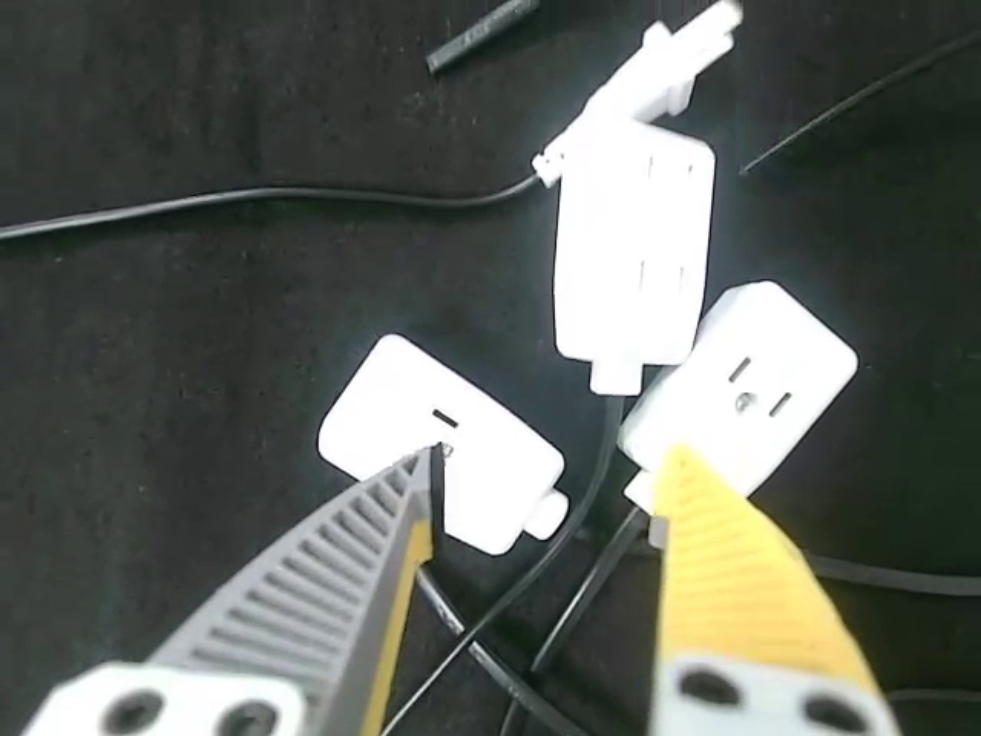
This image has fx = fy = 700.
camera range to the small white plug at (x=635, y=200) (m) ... 0.142
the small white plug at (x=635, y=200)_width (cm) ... 3.3
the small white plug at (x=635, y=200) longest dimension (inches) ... 2.2
